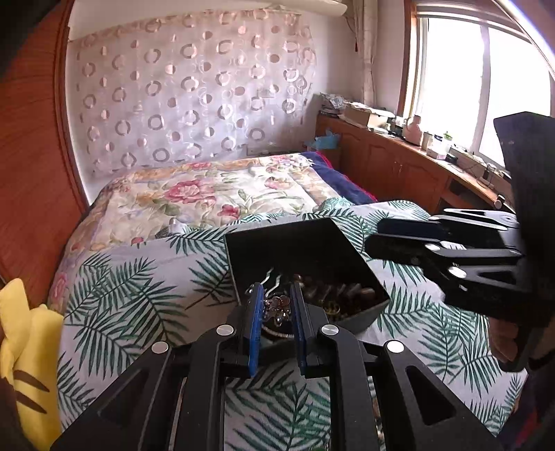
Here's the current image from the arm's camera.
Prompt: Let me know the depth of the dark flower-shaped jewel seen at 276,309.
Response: The dark flower-shaped jewel seen at 276,309 is at a depth of 7.2 inches.

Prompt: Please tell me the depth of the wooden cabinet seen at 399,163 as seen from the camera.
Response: The depth of the wooden cabinet seen at 399,163 is 50.2 inches.

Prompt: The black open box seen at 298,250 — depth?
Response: The estimated depth of the black open box seen at 298,250 from the camera is 10.0 inches.

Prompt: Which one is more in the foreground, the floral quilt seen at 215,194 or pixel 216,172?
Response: Of the floral quilt seen at 215,194 and pixel 216,172, the camera is closer to the floral quilt seen at 215,194.

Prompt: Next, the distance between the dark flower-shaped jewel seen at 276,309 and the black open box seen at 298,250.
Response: The distance of the dark flower-shaped jewel seen at 276,309 from the black open box seen at 298,250 is about 3.5 inches.

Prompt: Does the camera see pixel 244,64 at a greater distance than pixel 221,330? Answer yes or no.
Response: Yes

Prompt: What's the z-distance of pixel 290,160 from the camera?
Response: The camera sees pixel 290,160 at a depth of 53.3 inches.

